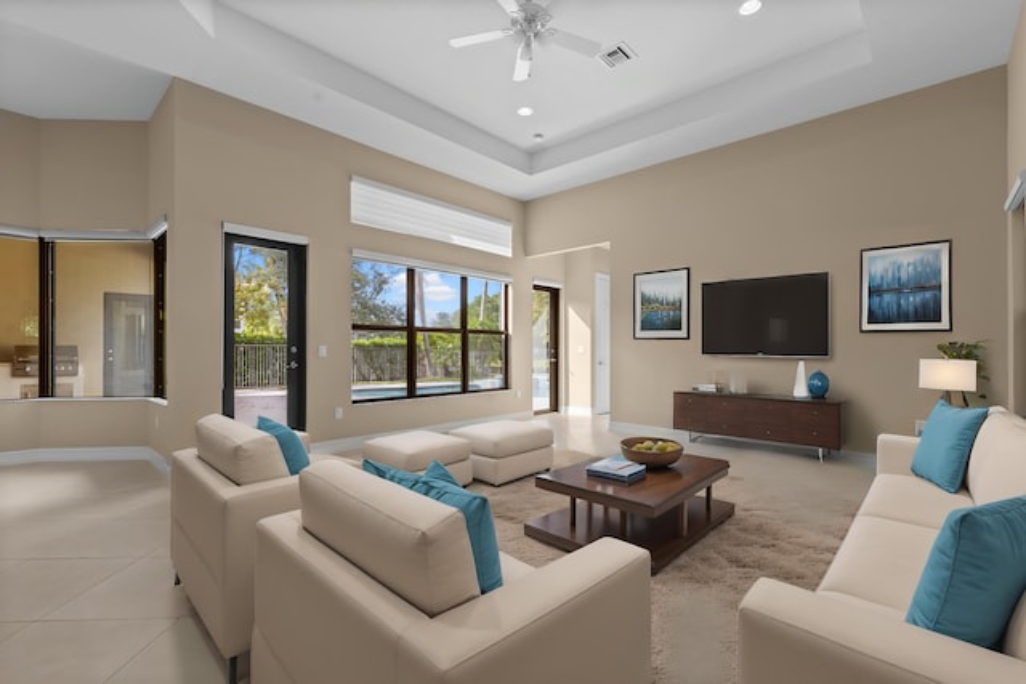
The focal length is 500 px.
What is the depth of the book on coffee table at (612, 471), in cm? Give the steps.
Opposite edges: (588, 465), (645, 475)
Physical span ≈ 33.9 cm
Apparent span = √((645 - 588)² + (475 - 465)²) = 58 px
Distance = focal length × physical span / apparent span = 500 × 33.9 / 58 = 292.2 cm
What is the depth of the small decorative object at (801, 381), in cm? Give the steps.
Opposite edges: (800, 360), (800, 398)
Physical span ≈ 37.6 cm
Apparent span = 398 - 360 = 38 px
Distance = focal length × physical span / apparent span = 500 × 37.6 / 38 = 494.7 cm
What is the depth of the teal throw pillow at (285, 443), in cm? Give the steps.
Opposite edges: (258, 416), (299, 473)
Physical span ≈ 31.9 cm
Apparent span = √((299 - 258)² + (473 - 416)²) = 70 px
Distance = focal length × physical span / apparent span = 500 × 31.9 / 70 = 227.9 cm
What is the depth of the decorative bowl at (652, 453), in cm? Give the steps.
Opposite edges: (620, 447), (683, 451)
Physical span ≈ 38.3 cm
Apparent span = √((683 - 620)² + (451 - 447)²) = 63 px
Distance = focal length × physical span / apparent span = 500 × 38.3 / 63 = 304.0 cm
